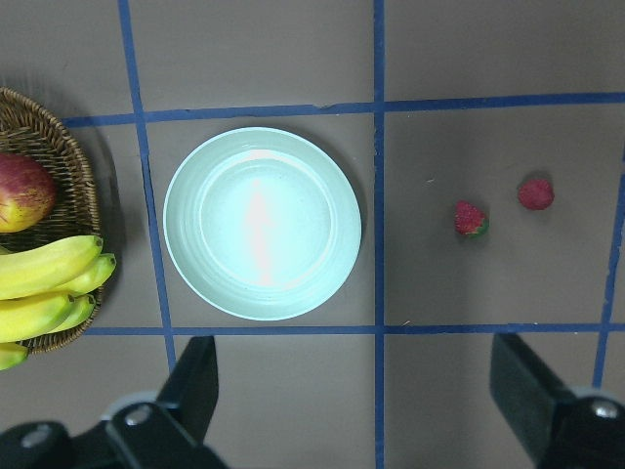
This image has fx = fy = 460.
Input: To keep the strawberry near (x=472, y=220) in view, which half of the photo should you cover, the left or right?
Output: left
Input: Which way should a virtual pan shift the view, left or right, so that the strawberry near (x=472, y=220) drifts toward the centre?
Output: right
